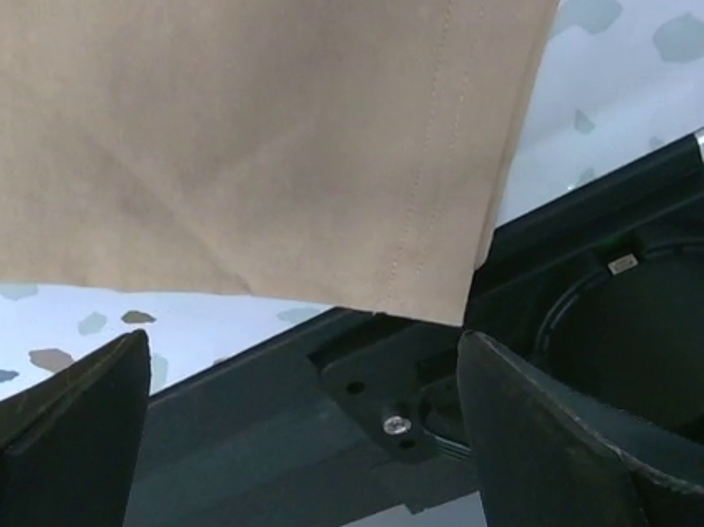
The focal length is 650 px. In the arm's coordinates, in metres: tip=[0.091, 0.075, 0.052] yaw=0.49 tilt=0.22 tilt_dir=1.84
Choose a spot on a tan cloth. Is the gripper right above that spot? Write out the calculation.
Tan cloth: at (209, 78)
Going straight down, the gripper lands at: (296, 228)
Error right in the image ~ -0.021 m
Error up in the image ~ 0.046 m
Image right, in the arm's axes = (cos(yaw), sin(yaw)) = (cos(0.49), sin(0.49)) = (0.882, 0.471)
Image up, in the arm's axes = (-sin(yaw), cos(yaw)) = (-0.471, 0.882)
Move = error right * image right + error up * image up = -0.021 * (0.882, 0.471) + 0.046 * (-0.471, 0.882) = (-0.040, 0.031) m
New position = tip + move = (0.091, 0.075) + (-0.040, 0.031) = (0.051, 0.106) m
Length of the move = sqrt((-0.040)**2 + 0.031**2) = 0.051 m
Lined up (within 0.02 m)? 0.051 >= 0.02, so no
